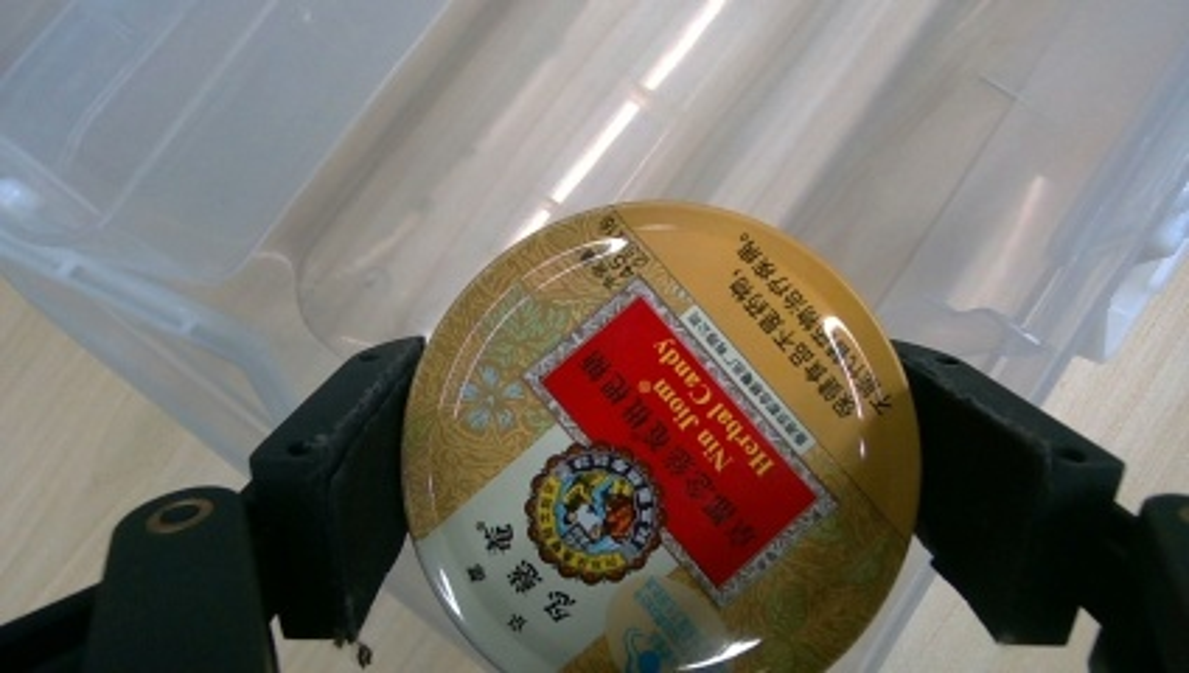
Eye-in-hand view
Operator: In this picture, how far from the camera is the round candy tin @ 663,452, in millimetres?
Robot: 76 mm
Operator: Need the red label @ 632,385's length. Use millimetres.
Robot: 34 mm
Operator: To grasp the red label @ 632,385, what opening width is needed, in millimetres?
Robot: 13 mm
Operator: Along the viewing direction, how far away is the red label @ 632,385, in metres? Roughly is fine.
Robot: 0.08 m
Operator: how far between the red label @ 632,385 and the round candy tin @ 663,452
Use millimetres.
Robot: 9 mm
